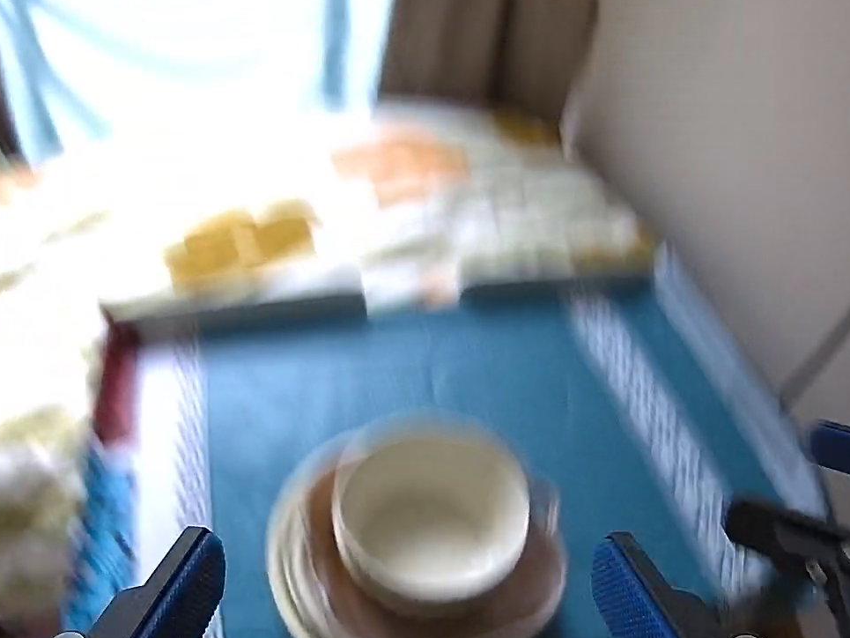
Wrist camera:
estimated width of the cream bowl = 11.9 centimeters
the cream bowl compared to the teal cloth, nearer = the cream bowl
